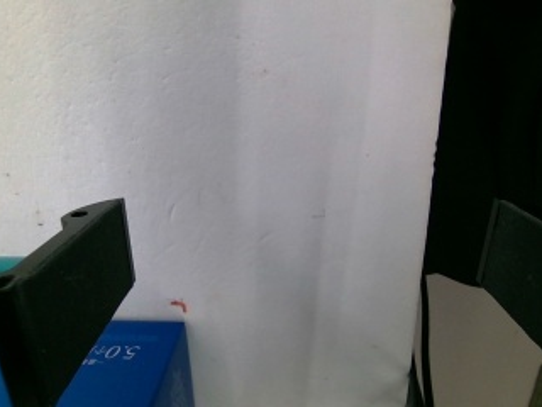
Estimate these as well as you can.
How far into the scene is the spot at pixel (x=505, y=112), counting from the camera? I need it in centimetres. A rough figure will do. 26 cm
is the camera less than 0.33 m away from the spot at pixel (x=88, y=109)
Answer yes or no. Yes
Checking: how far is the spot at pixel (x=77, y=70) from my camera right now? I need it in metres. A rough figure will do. 0.19 m
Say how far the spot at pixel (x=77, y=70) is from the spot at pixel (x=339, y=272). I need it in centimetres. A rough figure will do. 18 cm
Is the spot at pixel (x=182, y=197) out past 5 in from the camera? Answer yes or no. Yes
